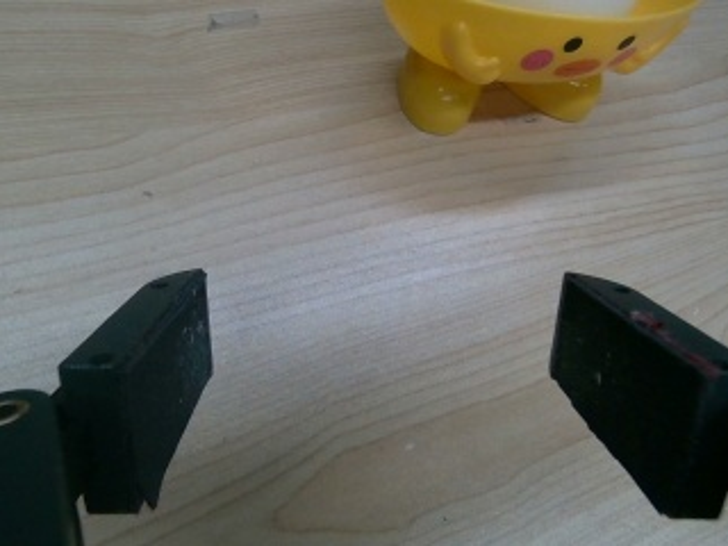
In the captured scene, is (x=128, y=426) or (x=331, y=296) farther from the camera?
(x=331, y=296)

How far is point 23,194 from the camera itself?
0.14 meters

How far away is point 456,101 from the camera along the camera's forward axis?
18.5cm

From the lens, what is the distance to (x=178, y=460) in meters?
0.12

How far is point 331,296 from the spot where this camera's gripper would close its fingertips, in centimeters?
4.0

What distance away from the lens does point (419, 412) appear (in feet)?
0.46

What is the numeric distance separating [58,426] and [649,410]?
0.08 m

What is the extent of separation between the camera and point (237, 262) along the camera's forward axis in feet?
0.49

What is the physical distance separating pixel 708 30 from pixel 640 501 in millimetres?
258

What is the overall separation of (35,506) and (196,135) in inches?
5.69

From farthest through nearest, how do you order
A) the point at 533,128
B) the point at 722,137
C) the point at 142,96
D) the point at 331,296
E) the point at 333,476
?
the point at 722,137, the point at 533,128, the point at 142,96, the point at 331,296, the point at 333,476

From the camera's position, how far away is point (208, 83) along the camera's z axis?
18.2 cm

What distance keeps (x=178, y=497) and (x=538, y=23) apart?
164 mm

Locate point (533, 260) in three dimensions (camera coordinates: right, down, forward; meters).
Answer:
(0.059, -0.004, 0.176)

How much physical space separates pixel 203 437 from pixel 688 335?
108 mm

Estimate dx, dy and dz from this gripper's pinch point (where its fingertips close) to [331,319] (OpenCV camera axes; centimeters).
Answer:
(-1.3, 0.6, 3.5)

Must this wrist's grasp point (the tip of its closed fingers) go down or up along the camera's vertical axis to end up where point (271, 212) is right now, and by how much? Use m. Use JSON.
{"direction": "up", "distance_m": 0.027}

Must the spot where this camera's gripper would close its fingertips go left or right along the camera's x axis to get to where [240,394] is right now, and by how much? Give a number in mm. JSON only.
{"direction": "left", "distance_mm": 37}

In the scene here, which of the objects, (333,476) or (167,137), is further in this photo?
(167,137)

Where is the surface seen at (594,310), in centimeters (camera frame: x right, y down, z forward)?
(4.0, 0.7, 8.8)

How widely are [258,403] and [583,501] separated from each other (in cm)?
9.4

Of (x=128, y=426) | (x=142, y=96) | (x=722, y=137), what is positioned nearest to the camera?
(x=128, y=426)

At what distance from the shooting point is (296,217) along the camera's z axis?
16.3cm

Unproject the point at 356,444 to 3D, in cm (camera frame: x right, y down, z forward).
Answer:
(-0.2, 4.6, 13.3)

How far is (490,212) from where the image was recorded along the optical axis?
0.18 metres

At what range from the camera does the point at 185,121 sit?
6.73 inches

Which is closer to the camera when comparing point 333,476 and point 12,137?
point 333,476
